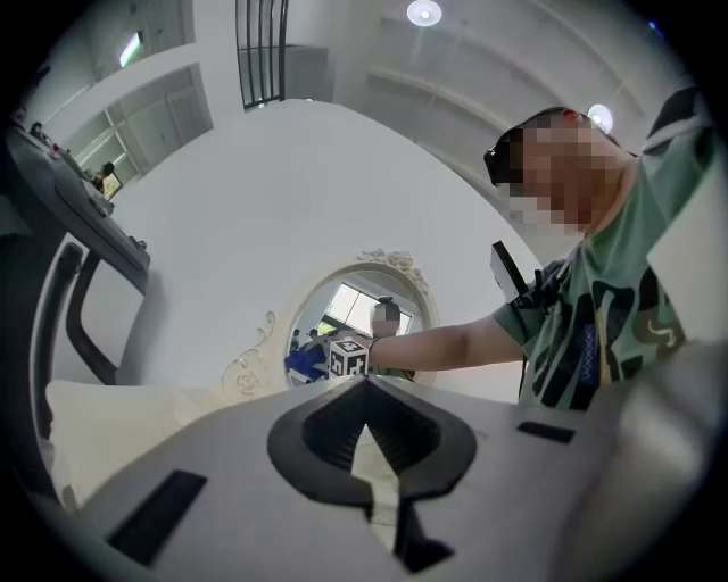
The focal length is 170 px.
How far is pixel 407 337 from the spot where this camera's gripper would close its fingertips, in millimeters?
305

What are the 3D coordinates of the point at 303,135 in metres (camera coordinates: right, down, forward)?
(-0.463, -1.174, 0.994)

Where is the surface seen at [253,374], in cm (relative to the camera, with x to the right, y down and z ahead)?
(-32.7, 24.8, 42.4)

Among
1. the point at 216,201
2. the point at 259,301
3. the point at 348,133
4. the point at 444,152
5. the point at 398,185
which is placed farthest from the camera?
the point at 444,152

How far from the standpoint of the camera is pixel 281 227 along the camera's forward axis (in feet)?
2.053

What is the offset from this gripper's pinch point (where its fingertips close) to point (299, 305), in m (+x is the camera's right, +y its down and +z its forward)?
(-0.214, -0.007, 0.417)

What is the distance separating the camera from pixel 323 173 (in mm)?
813

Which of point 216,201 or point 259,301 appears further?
point 216,201

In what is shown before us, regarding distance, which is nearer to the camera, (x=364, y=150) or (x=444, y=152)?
(x=364, y=150)

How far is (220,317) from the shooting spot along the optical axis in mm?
467

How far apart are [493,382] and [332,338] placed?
693 mm

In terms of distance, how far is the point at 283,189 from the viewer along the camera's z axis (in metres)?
0.716

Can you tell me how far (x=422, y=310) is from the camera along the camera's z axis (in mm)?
625

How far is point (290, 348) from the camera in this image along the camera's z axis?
1.613ft

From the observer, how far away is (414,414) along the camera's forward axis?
66 mm

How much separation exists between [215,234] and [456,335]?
0.920 m

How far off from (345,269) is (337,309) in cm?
14.7

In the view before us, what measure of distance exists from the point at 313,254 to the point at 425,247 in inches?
19.36

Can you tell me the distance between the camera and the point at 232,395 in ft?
1.262

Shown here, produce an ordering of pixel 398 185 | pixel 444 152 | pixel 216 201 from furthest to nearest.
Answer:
pixel 444 152
pixel 398 185
pixel 216 201

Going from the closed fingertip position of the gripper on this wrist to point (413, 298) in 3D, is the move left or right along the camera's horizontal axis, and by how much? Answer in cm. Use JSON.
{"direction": "right", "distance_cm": 18.3}

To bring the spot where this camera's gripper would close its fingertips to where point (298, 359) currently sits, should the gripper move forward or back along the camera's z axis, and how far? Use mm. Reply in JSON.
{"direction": "forward", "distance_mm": 335}

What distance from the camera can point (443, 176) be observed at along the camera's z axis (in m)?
1.113

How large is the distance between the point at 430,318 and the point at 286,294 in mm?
505

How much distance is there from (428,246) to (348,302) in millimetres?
453

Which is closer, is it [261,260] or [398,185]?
[261,260]

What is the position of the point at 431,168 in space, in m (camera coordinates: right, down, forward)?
(0.526, -0.958, 1.129)
